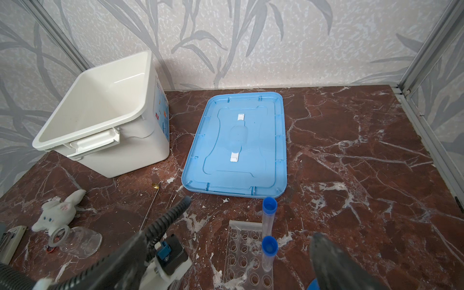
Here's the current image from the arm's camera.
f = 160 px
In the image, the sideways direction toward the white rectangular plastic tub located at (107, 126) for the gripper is left.
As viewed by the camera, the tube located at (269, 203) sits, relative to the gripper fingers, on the right.
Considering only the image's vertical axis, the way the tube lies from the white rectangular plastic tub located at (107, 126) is down.
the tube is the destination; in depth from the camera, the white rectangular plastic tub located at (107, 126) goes closer
